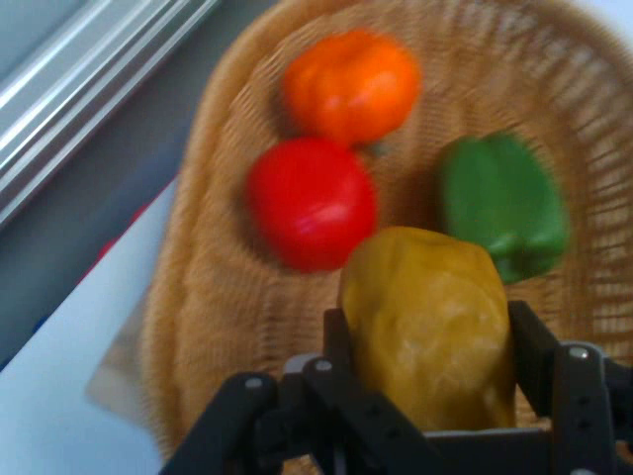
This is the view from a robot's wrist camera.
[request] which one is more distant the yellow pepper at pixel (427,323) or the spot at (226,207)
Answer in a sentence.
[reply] Looking at the yellow pepper at pixel (427,323) and the spot at (226,207), the one further back is the spot at (226,207).
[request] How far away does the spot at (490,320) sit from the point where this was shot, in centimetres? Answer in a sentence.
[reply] The spot at (490,320) has a depth from the camera of 16.0 cm.
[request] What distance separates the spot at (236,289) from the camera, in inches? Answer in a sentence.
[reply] The distance between the lens and the spot at (236,289) is 13.4 in.
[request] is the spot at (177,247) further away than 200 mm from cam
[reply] Yes.
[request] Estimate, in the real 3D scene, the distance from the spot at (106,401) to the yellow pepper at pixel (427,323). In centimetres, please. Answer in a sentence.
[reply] The spot at (106,401) and the yellow pepper at pixel (427,323) are 25.5 cm apart.
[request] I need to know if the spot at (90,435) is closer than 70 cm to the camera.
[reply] Yes.
